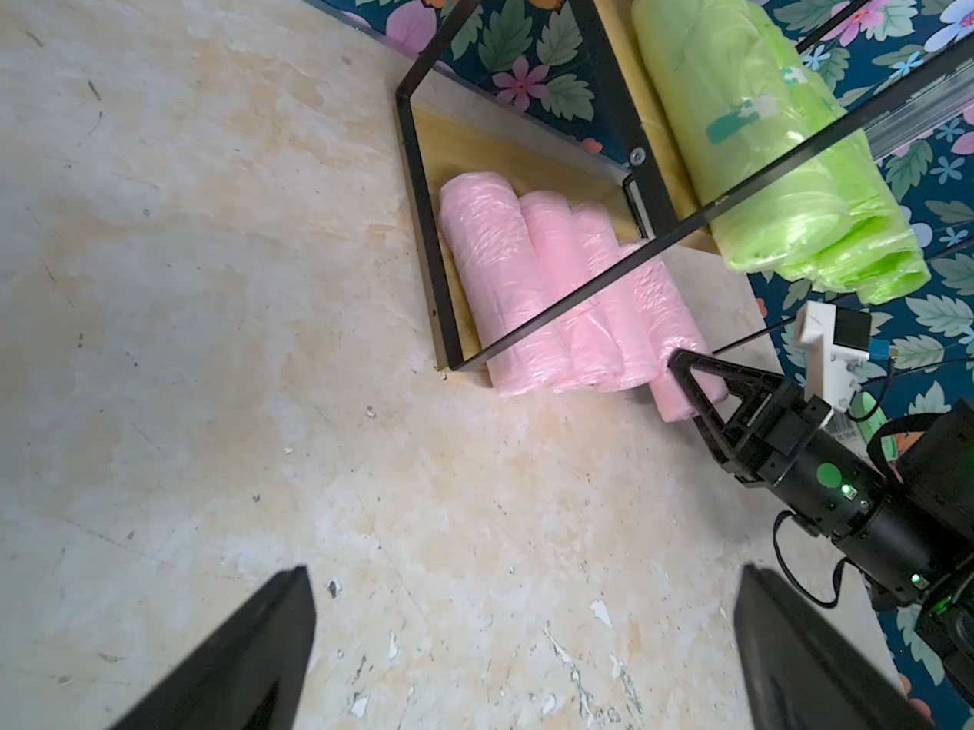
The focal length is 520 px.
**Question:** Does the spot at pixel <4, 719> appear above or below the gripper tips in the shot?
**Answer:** Below.

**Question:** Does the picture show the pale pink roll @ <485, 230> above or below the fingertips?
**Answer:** Above.

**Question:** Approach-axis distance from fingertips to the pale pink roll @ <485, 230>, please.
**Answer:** 24.9 cm.

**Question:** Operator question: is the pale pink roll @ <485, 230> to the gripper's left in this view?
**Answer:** Yes.

